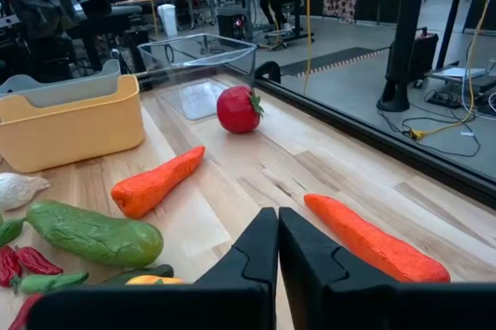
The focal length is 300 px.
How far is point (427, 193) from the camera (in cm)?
31.6
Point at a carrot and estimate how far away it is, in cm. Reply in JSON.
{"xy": [376, 247], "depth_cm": 22.5}
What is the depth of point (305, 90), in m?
3.250
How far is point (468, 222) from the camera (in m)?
0.276
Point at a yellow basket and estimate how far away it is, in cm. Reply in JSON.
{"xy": [48, 136], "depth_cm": 39.1}
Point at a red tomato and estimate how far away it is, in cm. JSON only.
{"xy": [239, 107], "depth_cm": 43.2}
